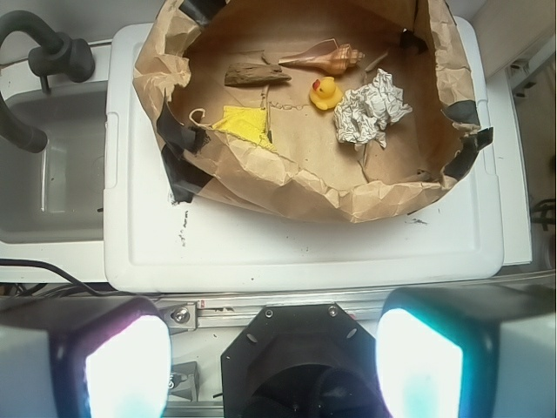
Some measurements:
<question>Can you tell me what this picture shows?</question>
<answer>A cut-open brown paper bag holding a rubber duck, a seashell, crumpled paper, a piece of wood and a yellow item sits on a white surface beside a grey sink, with parts of a gripper in the foreground.</answer>
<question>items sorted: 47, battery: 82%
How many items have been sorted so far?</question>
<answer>47 items</answer>
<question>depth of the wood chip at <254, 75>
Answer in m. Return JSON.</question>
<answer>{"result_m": 0.288}</answer>
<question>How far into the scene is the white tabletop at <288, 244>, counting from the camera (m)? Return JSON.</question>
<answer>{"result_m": 0.289}</answer>
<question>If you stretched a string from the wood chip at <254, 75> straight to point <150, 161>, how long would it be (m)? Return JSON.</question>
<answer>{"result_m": 0.140}</answer>
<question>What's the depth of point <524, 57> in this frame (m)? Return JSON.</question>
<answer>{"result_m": 0.252}</answer>
